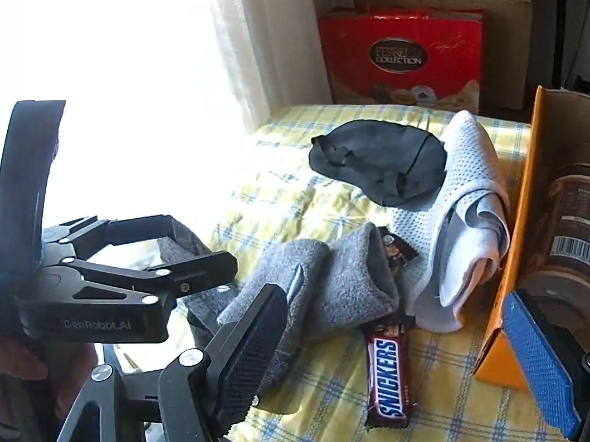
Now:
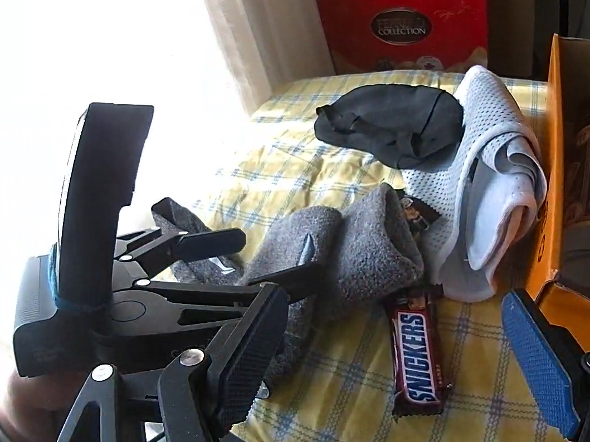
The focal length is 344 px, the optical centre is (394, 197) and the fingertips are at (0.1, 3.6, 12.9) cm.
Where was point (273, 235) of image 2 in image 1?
[266, 260]
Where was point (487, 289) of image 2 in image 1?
[454, 323]
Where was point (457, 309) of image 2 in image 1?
[426, 338]
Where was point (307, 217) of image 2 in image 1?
[299, 249]
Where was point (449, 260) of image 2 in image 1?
[423, 295]
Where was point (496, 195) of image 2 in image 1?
[466, 244]
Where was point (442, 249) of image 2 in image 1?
[417, 284]
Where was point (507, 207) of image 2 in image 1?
[473, 258]
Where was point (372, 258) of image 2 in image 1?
[354, 290]
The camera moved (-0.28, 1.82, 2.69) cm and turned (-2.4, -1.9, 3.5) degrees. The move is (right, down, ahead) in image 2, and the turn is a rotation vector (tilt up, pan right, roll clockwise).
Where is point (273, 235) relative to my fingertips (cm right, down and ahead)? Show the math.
Match in image 1: (266, 260)
Lens distortion: too large to triangulate
Depth by eye ≈ 24.3 cm
Right of the camera ≈ -9.0 cm
Down from the camera ≈ 2.8 cm
From the fingertips = (right, down, depth) − fingertips = (-9.0, 2.8, 24.3) − (0.1, 3.6, 12.9) = (-9.1, -0.8, 11.4) cm
Between the fingers? no
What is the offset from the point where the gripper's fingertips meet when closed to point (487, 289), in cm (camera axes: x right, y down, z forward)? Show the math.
Match in image 1: (454, 323)
Lens distortion: small
With the camera's turn undone = (454, 323) rotated by (2.4, 1.9, -3.5) degrees = (472, 303)
Disparity in x = 472 − 487 = -15 px
Pixels from centre = 472 − 394 = 78 px
Depth = (focal length × move right − pixels from centre × move ahead) / disparity = (344 × (-0.28) − 78 × 2.69) / (-15) = (-96.32 − 209.82) / (-15) = -306.14 / (-15) = 20.4 cm
Right of the camera ≈ 5.8 cm
Down from the camera ≈ 5.8 cm
From the fingertips = (right, down, depth) − fingertips = (5.8, 5.8, 20.4) − (0.1, 3.6, 12.9) = (5.7, 2.2, 7.5) cm
Between the fingers? no
